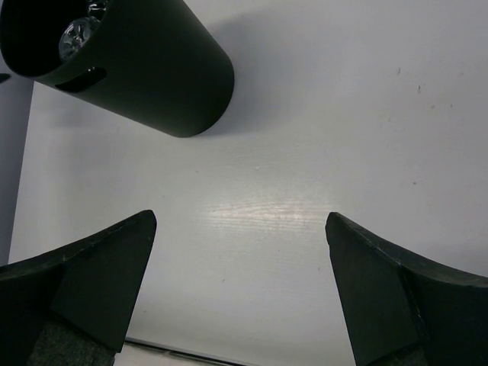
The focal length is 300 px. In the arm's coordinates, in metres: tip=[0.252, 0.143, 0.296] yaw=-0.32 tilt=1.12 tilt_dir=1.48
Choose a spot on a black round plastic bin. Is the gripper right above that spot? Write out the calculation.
Black round plastic bin: at (151, 65)
Spot straight below the gripper: (338, 233)
Gap right in the picture ≈ -0.163 m
Gap up in the picture ≈ 0.184 m
Picture right, in the arm's axes = (cos(yaw), sin(yaw)) = (cos(-0.32), sin(-0.32)) = (0.949, -0.315)
Picture up, in the arm's axes = (-sin(yaw), cos(yaw)) = (0.315, 0.949)
Move = gap right · picture right + gap up · picture up = -0.163 · (0.949, -0.315) + 0.184 · (0.315, 0.949) = (-0.097, 0.226) m
Target = tip + move = (0.252, 0.143) + (-0.097, 0.226) = (0.155, 0.369) m
Distance to move = √((-0.097)² + 0.226²) = 0.246 m
Lined up (within 0.02 m)? 0.246 ≥ 0.02, so no
